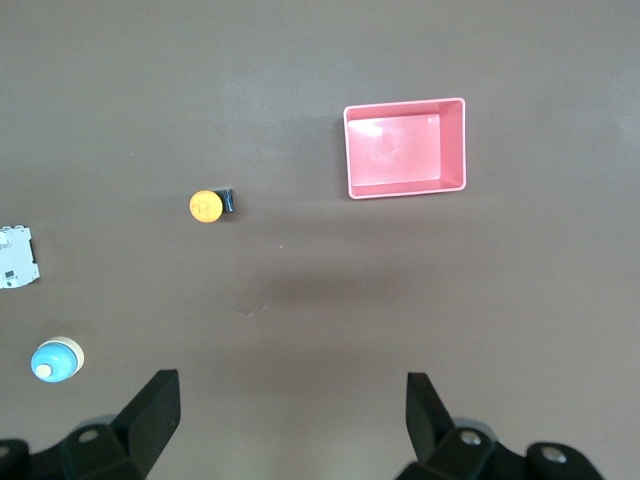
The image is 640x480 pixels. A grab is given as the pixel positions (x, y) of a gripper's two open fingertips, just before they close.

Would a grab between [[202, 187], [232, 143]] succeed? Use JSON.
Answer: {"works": false, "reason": "finger_hits_object"}

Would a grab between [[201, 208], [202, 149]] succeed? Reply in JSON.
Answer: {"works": false, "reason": "finger_hits_object"}

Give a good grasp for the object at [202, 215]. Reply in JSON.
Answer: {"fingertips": [[202, 182], [222, 224]]}

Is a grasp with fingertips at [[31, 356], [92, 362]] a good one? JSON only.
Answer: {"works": true}

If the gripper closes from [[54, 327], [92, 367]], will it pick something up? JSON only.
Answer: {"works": false, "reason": "slips"}

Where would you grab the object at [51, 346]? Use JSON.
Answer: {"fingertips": [[42, 336], [81, 376]]}

